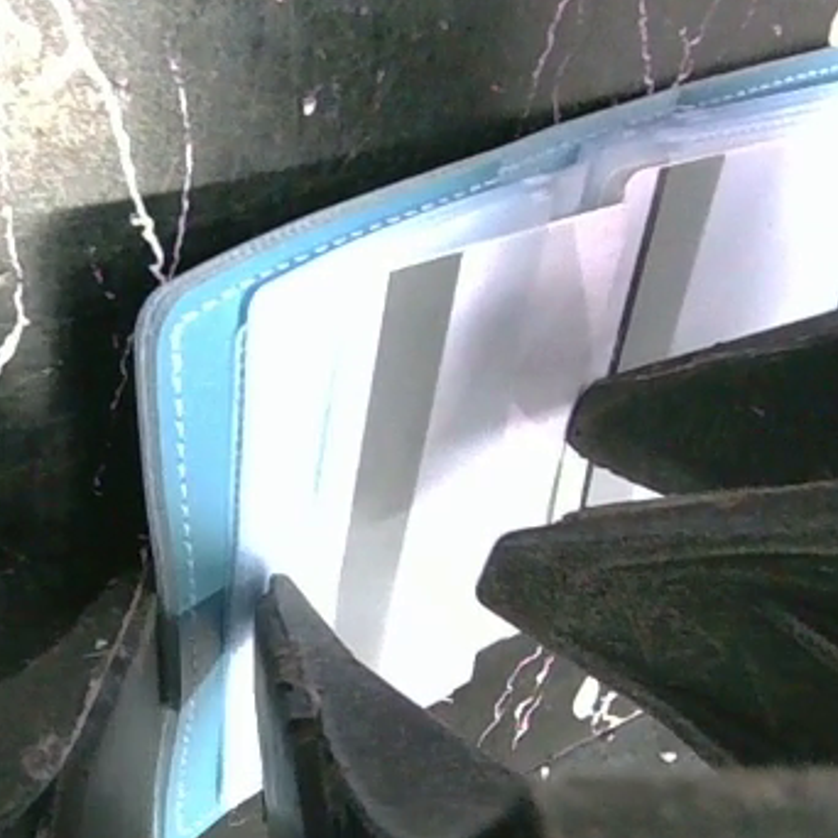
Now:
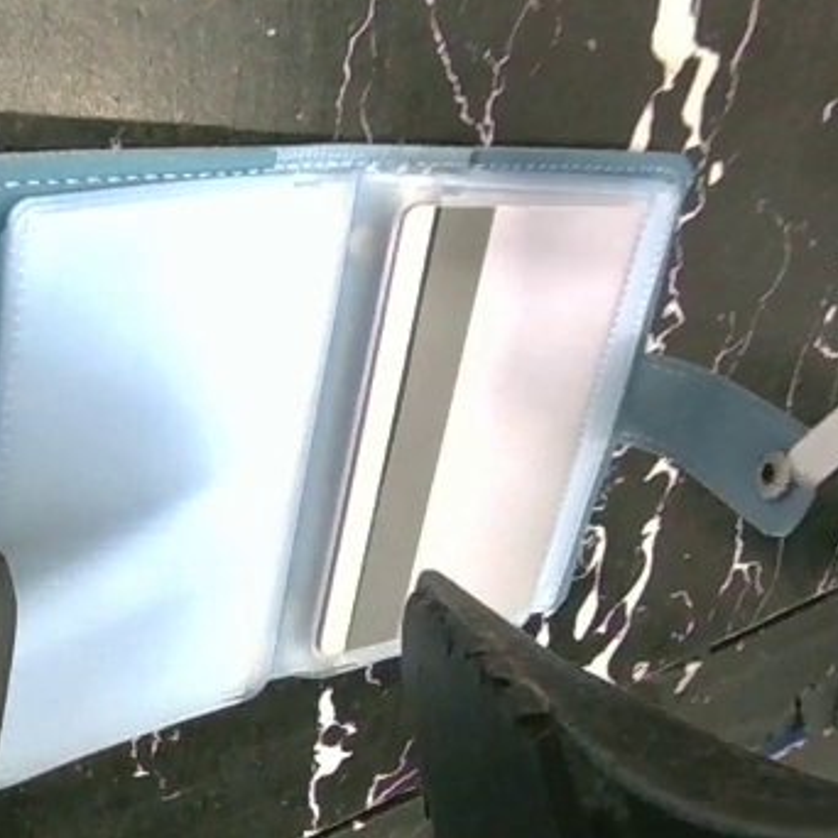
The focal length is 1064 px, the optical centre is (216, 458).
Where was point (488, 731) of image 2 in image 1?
on the gripper
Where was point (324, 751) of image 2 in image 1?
hidden
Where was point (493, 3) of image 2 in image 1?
out of view
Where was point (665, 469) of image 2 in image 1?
hidden
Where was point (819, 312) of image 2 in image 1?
out of view
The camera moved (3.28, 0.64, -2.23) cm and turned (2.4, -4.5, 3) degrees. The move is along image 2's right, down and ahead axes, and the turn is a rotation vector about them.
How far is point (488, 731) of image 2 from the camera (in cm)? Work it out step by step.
Match in image 1: it moves with the camera, so can't triangulate
Depth by eye: about 10.6 cm
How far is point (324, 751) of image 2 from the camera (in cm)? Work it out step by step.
Match in image 1: hidden, so can't triangulate
Depth by eye: about 23.7 cm
